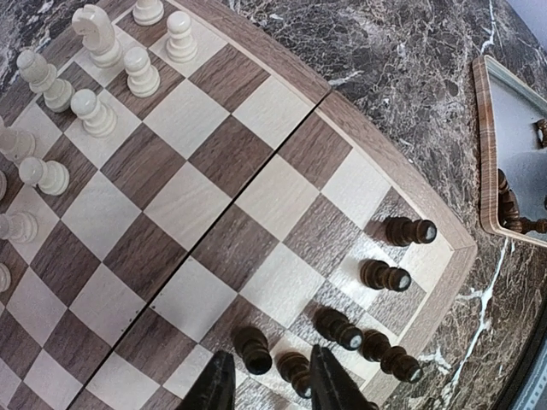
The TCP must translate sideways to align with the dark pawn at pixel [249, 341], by one centimetre left.
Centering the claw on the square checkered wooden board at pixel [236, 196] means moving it two centimetres left and four centimetres up.
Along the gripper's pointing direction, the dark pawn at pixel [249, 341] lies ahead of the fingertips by two centimetres.
